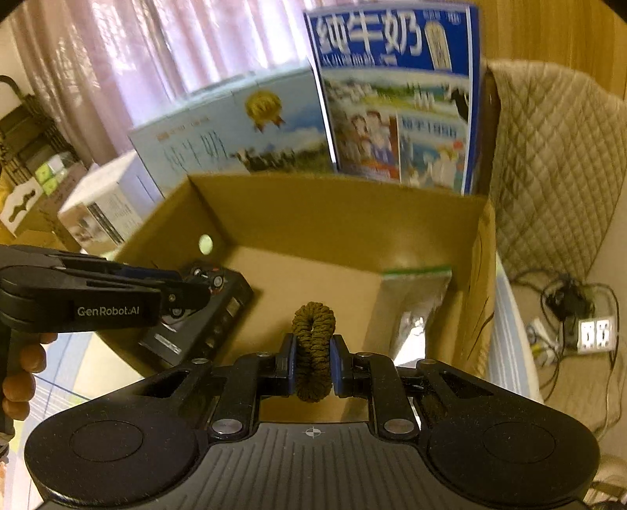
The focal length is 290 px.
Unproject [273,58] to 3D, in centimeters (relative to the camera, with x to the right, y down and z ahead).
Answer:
(-17.3, -92.7, 102.5)

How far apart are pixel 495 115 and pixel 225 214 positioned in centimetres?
43.5

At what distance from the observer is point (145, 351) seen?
11.13 inches

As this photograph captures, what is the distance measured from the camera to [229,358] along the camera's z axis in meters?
0.307

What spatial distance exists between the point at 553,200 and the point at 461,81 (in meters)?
0.373

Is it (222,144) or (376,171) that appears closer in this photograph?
(222,144)

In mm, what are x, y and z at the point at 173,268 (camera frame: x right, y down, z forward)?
(-173, -4, 336)

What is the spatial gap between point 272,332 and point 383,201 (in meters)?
0.180

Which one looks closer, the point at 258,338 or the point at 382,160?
the point at 258,338

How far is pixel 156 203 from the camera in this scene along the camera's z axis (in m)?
0.518

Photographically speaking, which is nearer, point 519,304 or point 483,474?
point 483,474

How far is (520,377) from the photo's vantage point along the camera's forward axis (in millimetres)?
220

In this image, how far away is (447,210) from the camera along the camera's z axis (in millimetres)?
221

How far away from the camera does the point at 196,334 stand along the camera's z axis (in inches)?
11.04

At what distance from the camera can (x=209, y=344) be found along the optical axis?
0.296 m

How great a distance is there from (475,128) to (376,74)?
14.2 centimetres

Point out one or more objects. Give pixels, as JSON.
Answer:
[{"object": "braided cord ring", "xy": [313, 345]}]

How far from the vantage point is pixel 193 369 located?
3.26 inches
